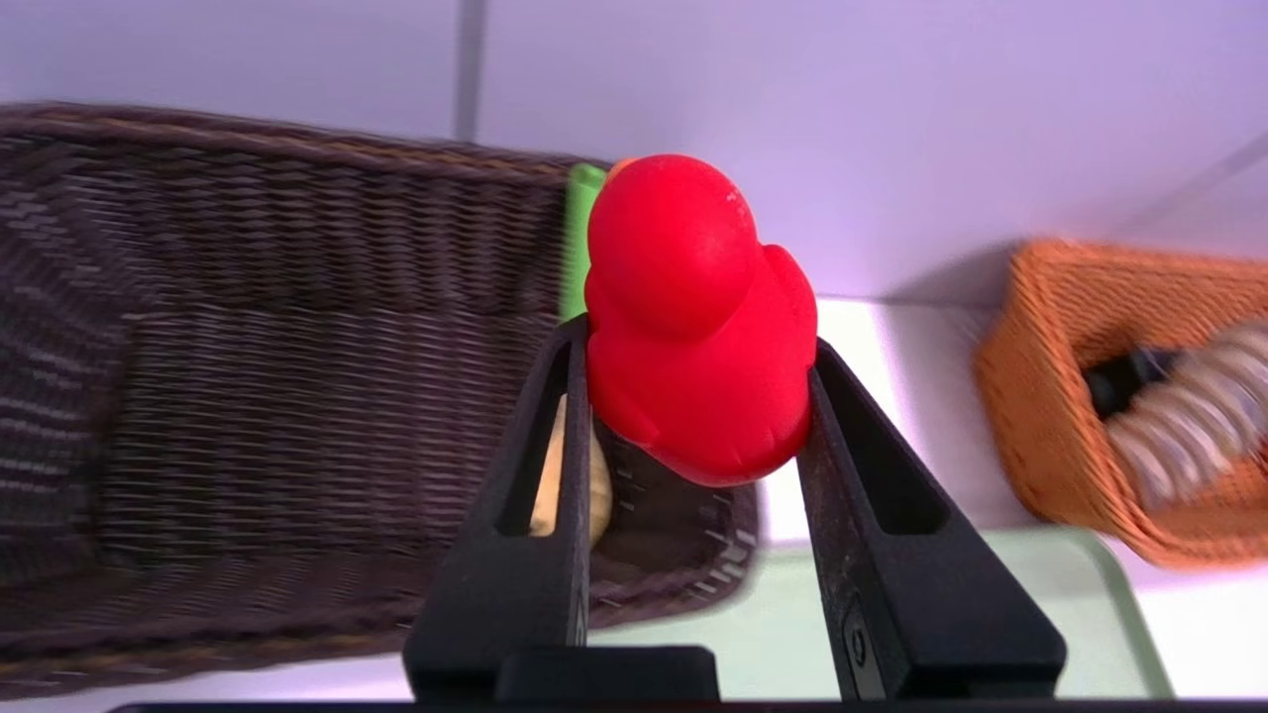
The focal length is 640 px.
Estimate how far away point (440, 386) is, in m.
0.332
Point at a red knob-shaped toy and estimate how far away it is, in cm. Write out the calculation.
Pixel: (694, 317)
Endpoints: (700, 160), (700, 484)
Size in pixels = 484 - 160 = 324 px
Physical size ≈ 5.1 cm
Distance = focal length * physical size / size in pixels = 640 * 5.1 / 324 = 10.1 cm
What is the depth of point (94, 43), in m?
0.223
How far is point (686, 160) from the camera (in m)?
0.095
